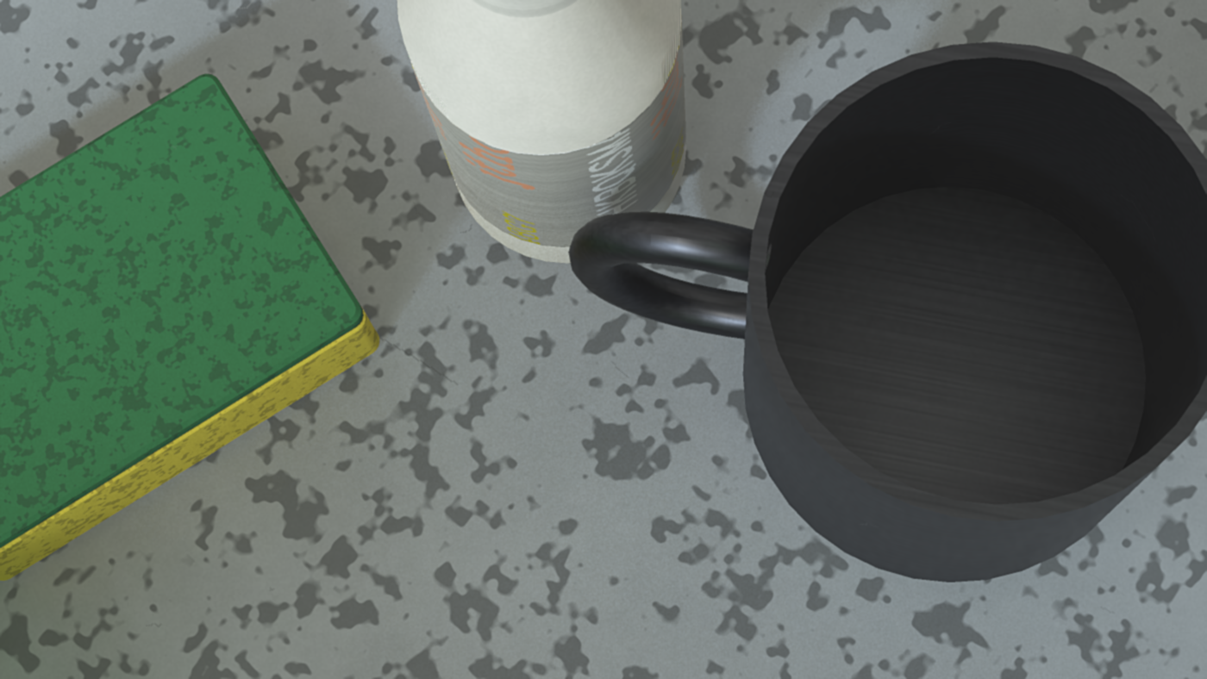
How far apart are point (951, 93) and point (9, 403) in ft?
0.665

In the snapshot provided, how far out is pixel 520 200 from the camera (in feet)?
1.733

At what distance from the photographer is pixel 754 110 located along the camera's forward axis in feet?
1.911

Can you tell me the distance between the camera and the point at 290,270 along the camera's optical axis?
0.544m

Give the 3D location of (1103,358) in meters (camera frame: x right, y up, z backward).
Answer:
(0.108, -0.004, -0.564)

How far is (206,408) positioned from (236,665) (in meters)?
0.061

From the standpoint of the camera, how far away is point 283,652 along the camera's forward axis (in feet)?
1.844

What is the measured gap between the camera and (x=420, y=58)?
47.8 cm

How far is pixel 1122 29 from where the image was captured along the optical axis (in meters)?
0.583

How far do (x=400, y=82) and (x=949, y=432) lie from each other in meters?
0.145

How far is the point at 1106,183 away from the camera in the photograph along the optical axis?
0.528m

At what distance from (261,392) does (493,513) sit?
58mm

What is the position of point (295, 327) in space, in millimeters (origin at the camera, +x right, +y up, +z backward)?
(-64, 3, -542)

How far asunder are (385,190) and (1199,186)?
0.189 metres

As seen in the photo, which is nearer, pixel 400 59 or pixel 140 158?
pixel 140 158

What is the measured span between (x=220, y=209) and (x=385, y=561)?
0.276 ft

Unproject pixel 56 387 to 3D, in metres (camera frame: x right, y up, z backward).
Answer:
(-0.113, -0.010, -0.541)

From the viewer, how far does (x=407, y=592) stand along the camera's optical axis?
56.4cm

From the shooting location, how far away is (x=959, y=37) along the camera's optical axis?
1.916 ft
